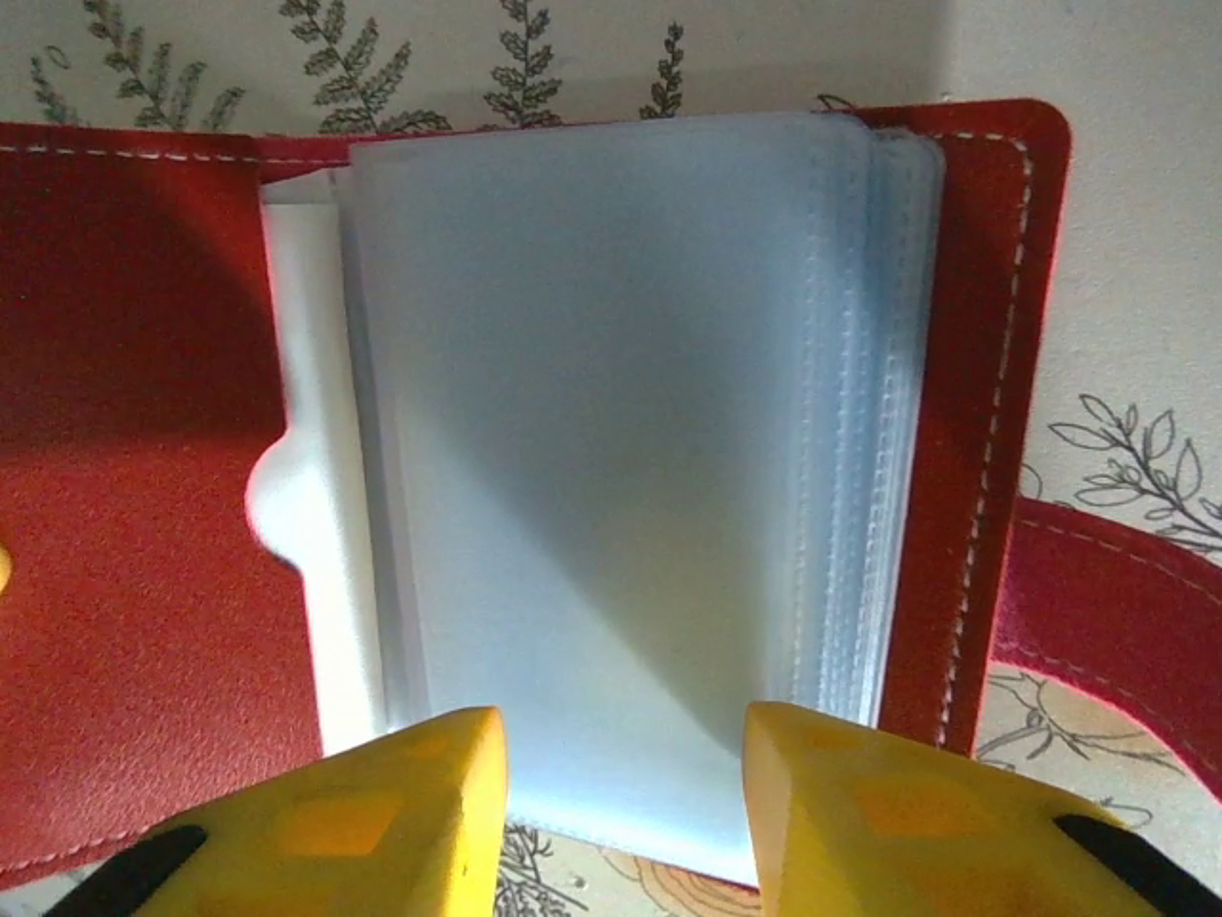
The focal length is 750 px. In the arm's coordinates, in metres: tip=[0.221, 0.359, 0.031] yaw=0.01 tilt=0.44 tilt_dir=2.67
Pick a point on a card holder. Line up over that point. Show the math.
Card holder: at (638, 339)
Spot straight below the gripper: (644, 714)
Error right in the image ≈ 0.000 m
Error up in the image ≈ 0.050 m
Image right, in the arm's axes = (cos(yaw), sin(yaw)) = (cos(0.01), sin(0.01)) = (1.000, 0.010)
Image up, in the arm's axes = (-sin(yaw), cos(yaw)) = (-0.010, 1.000)
Move = error right · image right + error up · image up = 0.000 · (1.000, 0.010) + 0.050 · (-0.010, 1.000) = (-0.001, 0.050) m
Target = tip + move = (0.221, 0.359) + (-0.001, 0.050) = (0.220, 0.409) m
Distance to move = √((-0.001)² + 0.050²) = 0.050 m
Already lined up (within 0.02 m)? 0.050 ≥ 0.02, so no
